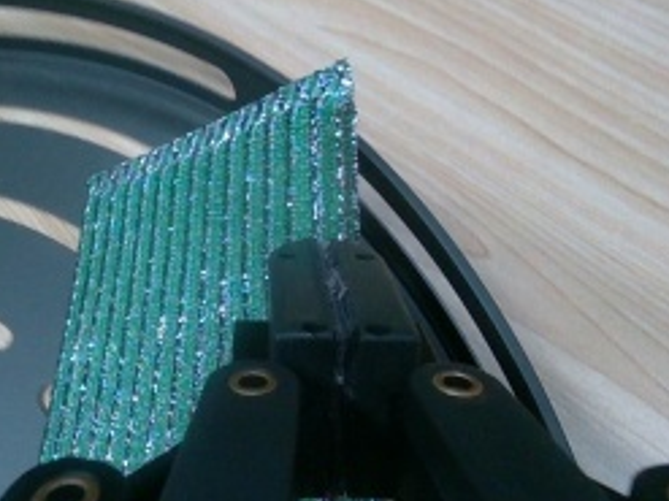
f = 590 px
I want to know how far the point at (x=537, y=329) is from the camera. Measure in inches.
7.1in
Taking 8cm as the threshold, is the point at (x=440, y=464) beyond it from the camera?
no
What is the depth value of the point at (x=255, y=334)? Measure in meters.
0.093m
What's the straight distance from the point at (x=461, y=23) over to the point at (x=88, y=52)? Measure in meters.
0.146m
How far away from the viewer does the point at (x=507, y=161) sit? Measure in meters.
0.208m
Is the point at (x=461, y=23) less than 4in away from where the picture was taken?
no
